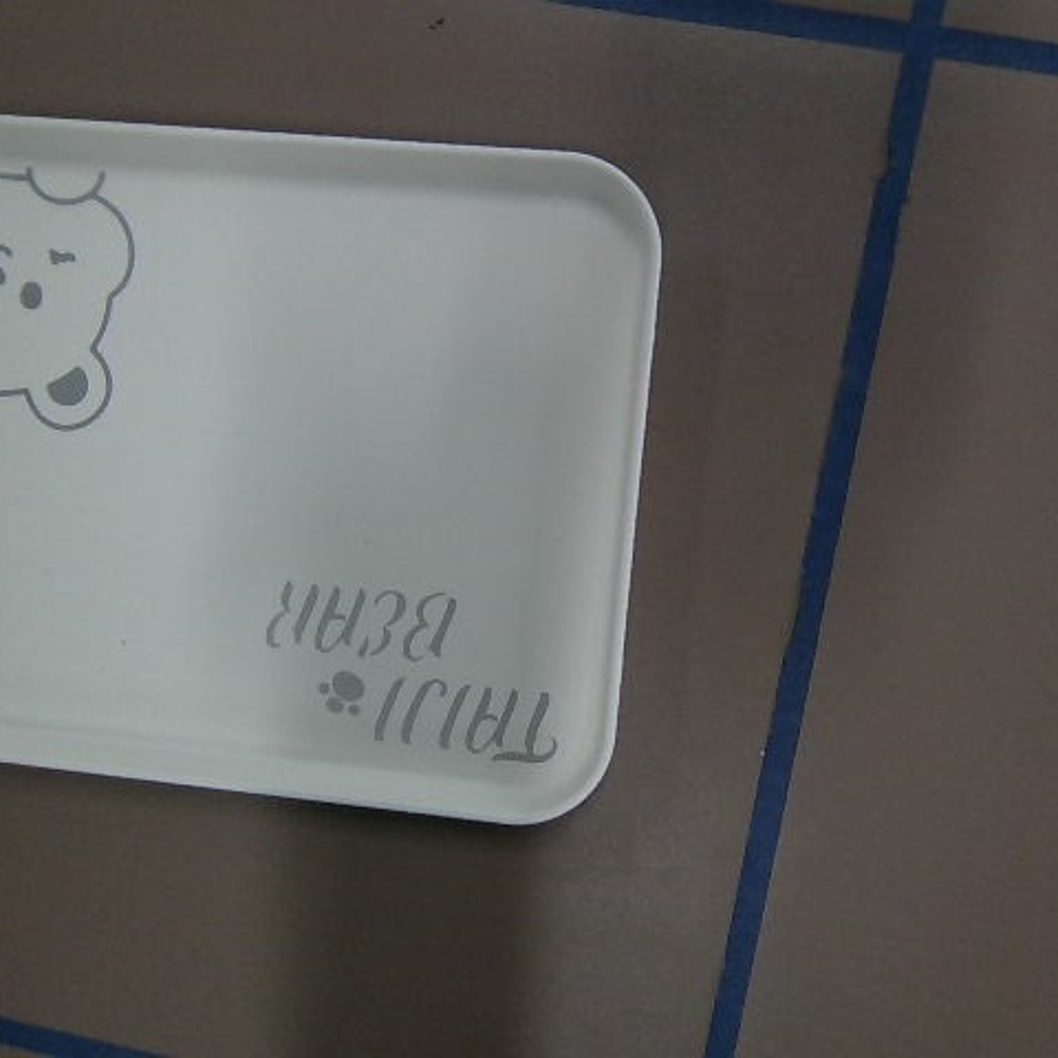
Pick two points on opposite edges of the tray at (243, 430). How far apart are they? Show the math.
Actual span ≈ 22.5 cm
Opposite edges: (213, 786), (255, 132)
Apparent span = √((255 - 213)² + (786 - 132)²) = 655 px
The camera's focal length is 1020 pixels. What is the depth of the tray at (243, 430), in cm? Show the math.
Distance = focal length · actual span / apparent span = 1020 · 22.5 / 655 = 35.0 cm
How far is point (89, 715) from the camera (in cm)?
36.3
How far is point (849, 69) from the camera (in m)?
0.333
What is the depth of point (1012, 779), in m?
0.339
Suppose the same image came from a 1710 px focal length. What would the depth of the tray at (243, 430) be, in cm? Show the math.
Distance = focal length · actual span / apparent span = 1710 · 22.5 / 655 = 58.7 cm
